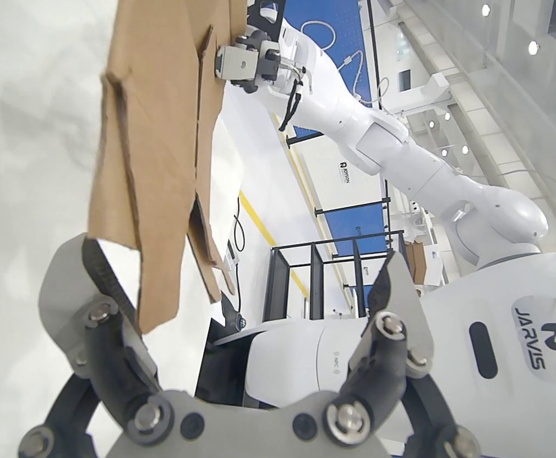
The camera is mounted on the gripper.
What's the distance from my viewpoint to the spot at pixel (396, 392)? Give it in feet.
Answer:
0.2 feet
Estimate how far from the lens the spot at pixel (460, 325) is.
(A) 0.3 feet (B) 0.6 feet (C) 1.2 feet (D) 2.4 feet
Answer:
(C) 1.2 feet
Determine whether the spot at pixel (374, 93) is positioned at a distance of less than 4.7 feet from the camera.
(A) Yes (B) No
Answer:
(B) No
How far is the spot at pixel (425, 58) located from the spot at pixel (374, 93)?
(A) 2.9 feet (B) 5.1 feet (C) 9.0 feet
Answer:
(C) 9.0 feet
